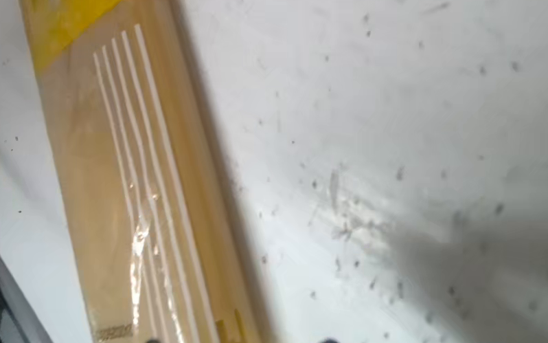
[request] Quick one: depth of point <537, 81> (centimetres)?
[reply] Roughly 10 cm.
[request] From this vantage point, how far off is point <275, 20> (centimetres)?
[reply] Roughly 14 cm.
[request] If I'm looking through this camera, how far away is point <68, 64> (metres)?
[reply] Roughly 0.18 m.
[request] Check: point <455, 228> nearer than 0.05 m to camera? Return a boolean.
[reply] False
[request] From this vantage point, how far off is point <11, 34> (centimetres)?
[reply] Roughly 25 cm.
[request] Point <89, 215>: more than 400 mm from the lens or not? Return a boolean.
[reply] False
